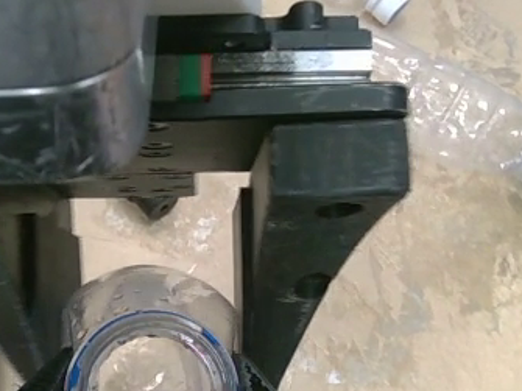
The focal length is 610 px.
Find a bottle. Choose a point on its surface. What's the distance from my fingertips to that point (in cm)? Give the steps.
Where the fingertips would meet: pixel (155, 364), depth ≈ 14.8 cm
Bottle: pixel (471, 125), depth ≈ 41.2 cm
Forward = object depth − fingertip depth = 41.2 − 14.8 = 26.4 cm
Right of the fingertips ≈ 20.1 cm
Down from the fingertips ≈ -11.9 cm
Distance = √(forward² + right² + down²) = √(26.4² + 20.1² + (-11.9)²) = 35.3 cm
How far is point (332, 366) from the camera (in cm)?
37.4
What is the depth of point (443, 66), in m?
0.41
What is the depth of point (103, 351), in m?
0.12
